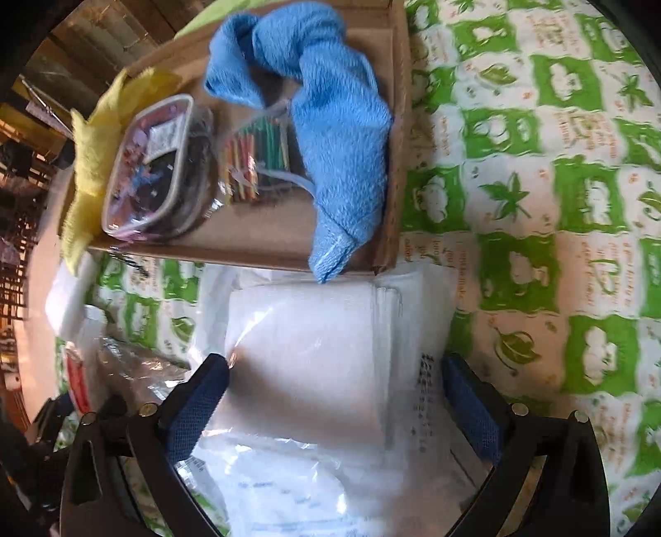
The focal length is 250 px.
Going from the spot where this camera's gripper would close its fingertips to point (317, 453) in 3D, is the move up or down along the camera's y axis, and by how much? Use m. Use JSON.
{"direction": "down", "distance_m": 0.035}

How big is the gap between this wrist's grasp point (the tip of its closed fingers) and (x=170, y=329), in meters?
0.112

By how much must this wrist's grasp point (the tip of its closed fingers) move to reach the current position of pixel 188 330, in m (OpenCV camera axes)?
(-0.094, -0.006, 0.011)

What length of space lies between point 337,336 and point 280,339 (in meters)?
0.025

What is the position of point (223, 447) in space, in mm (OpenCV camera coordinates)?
(-57, 83, 101)

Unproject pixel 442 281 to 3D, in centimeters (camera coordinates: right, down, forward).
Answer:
(5.0, 0.0, 11.4)

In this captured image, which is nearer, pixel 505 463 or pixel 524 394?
pixel 505 463

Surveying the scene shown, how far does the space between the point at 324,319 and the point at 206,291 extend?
8.0 cm

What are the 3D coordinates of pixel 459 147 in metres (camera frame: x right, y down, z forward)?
(0.069, -0.076, 0.118)

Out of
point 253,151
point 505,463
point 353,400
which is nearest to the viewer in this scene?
point 505,463

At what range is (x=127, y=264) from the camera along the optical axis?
0.154m

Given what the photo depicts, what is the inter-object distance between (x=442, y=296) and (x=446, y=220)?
41mm

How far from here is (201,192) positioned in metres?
0.133

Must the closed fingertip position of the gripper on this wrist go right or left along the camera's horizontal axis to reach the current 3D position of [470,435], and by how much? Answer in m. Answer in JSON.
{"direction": "right", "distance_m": 0.047}

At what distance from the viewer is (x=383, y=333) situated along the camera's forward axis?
0.095 metres

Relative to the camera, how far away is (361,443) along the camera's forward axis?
8.9cm

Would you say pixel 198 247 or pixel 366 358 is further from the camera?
pixel 198 247

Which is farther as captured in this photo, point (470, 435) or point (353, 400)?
point (353, 400)

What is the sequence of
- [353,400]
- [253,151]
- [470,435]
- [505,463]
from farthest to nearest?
[253,151] > [353,400] > [470,435] > [505,463]

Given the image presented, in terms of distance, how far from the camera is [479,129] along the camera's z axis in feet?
0.361

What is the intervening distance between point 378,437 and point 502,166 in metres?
0.145

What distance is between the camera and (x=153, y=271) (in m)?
0.149

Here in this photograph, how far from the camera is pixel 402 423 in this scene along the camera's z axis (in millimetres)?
92

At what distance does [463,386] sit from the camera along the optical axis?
83 millimetres

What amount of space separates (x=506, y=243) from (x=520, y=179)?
3.7cm

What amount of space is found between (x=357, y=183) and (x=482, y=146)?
0.275ft

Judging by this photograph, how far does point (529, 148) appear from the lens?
0.094 m
